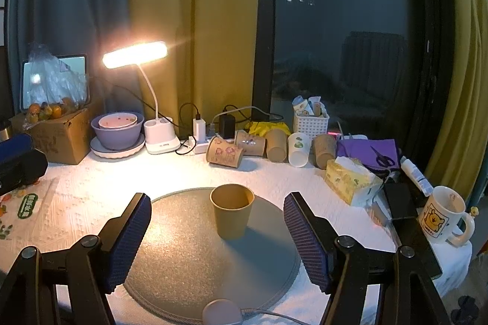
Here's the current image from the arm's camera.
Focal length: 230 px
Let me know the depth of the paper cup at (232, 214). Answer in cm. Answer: I'd estimate 32.7 cm.
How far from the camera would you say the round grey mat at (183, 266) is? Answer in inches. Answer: That's 12.0 in.
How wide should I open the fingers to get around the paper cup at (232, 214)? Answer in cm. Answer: I'd say 6.0 cm.
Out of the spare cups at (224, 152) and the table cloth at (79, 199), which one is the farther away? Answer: The spare cups sits farther back.
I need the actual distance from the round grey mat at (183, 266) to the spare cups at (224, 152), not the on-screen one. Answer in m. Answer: It comes to 0.314 m.
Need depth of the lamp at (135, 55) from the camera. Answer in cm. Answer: It's about 47.8 cm away.
